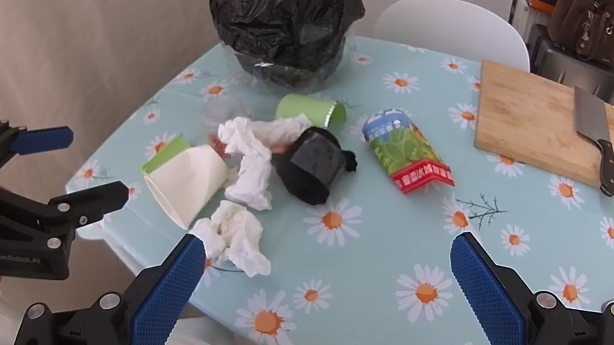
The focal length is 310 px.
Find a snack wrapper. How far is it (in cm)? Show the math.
Position in the image: (408, 158)
Edge pixels: (386, 171), (426, 140)
Size in pixels = √((426 - 386)² + (171 - 140)²) = 51 px
Actual size ≈ 6.2 cm
Distance from the camera = focal length × actual size / size in pixels = 310 × 6.2 / 51 = 37.7 cm
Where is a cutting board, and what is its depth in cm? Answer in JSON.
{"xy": [527, 114], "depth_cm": 41.5}
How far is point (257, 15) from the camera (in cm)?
36.4
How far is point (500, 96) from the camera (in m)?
0.45
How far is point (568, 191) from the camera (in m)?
0.33
